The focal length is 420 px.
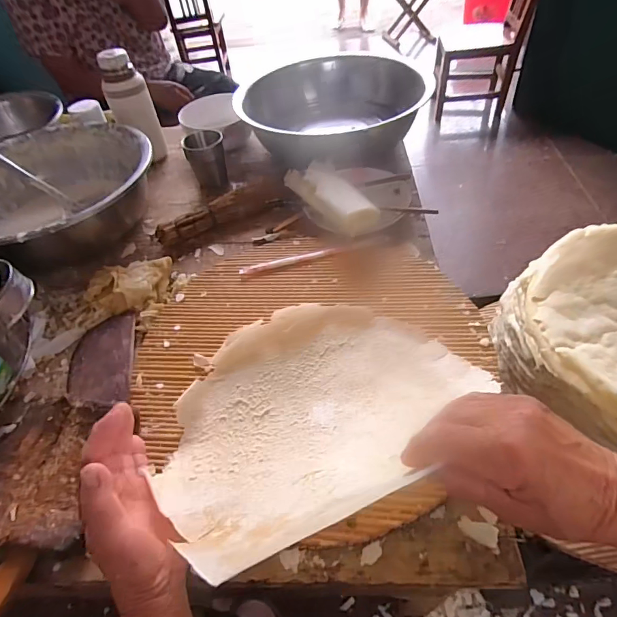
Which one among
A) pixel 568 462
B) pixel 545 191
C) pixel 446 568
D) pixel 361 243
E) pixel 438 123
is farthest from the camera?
pixel 438 123

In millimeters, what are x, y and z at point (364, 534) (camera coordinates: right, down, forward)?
(50, 202, 372)

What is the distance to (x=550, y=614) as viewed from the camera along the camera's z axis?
0.68 meters

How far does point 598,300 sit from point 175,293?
0.57 m

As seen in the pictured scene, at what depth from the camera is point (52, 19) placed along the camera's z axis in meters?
1.21

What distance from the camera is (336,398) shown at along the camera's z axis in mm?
455

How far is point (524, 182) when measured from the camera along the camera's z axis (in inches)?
58.79

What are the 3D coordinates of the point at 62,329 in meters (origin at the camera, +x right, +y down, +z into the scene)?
(-0.349, 0.030, 0.594)

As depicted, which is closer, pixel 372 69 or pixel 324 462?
pixel 324 462

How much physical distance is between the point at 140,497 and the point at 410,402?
0.27 metres

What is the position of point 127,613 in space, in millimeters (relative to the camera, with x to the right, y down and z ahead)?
(-128, 215, 294)

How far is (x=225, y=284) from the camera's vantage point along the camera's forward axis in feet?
2.00

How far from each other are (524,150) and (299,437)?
1.72 metres

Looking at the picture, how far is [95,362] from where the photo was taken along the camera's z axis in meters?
0.53

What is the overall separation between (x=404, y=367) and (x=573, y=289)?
0.823ft

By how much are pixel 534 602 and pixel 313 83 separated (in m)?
1.04

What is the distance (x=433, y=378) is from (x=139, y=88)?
2.606 ft

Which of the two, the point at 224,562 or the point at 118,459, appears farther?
the point at 118,459

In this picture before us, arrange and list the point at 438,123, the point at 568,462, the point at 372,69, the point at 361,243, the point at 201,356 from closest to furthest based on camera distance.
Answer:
the point at 568,462 < the point at 201,356 < the point at 361,243 < the point at 372,69 < the point at 438,123

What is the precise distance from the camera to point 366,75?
860 millimetres

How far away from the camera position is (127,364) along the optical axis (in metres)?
0.53

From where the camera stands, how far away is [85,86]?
1327 millimetres

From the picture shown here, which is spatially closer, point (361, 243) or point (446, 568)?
point (446, 568)
